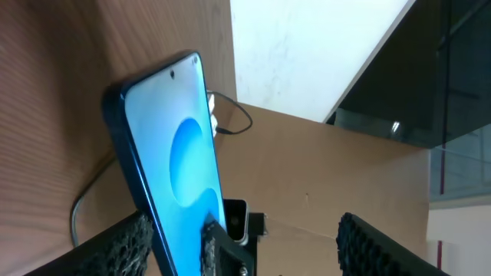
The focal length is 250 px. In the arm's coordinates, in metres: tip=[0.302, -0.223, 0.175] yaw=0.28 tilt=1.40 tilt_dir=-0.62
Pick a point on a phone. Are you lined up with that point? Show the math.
Phone: at (154, 103)
Going straight down, the gripper lands at: (156, 199)
Error right in the image ≈ 0.034 m
Error up in the image ≈ 0.014 m
Image right, in the arm's axes = (cos(yaw), sin(yaw)) = (cos(0.28), sin(0.28)) = (0.961, 0.276)
Image up, in the arm's axes = (-sin(yaw), cos(yaw)) = (-0.276, 0.961)
Move = error right · image right + error up · image up = 0.034 · (0.961, 0.276) + 0.014 · (-0.276, 0.961) = (0.029, 0.023) m
New position = tip + move = (0.302, -0.223) + (0.029, 0.023) = (0.331, -0.200) m
Distance to move = √(0.029² + 0.023²) = 0.037 m
Lined up (within 0.02 m)? 0.037 ≥ 0.02, so no
